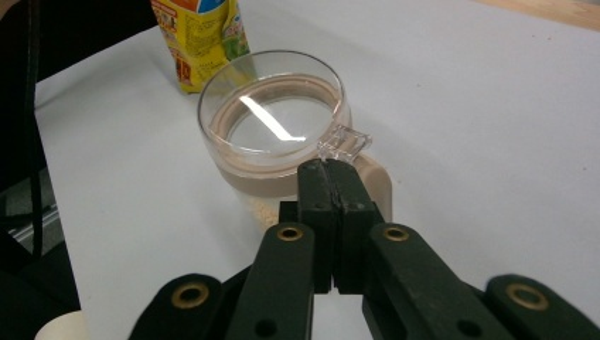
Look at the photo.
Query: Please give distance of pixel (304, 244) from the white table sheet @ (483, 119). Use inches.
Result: Approximately 9.8 inches.
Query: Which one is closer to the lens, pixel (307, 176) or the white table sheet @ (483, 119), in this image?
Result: Pixel (307, 176).
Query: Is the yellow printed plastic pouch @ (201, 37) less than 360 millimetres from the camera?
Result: Yes.
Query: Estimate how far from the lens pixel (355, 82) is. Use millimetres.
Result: Approximately 319 millimetres.
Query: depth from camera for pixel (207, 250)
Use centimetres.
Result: Approximately 23.2 centimetres.
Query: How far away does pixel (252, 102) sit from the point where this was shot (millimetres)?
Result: Approximately 185 millimetres.
